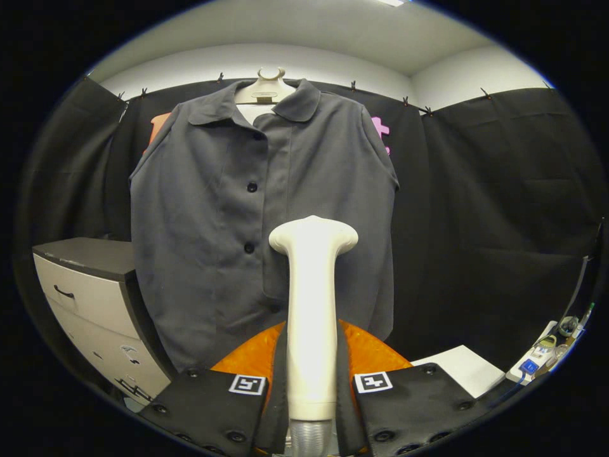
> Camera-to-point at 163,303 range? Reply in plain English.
Roughly 27 cm.
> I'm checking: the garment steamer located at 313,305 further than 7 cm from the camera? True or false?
true
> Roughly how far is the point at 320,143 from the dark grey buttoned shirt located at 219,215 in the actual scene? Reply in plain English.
Roughly 22 cm in a straight line.
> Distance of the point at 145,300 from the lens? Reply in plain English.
It's about 26 cm away.
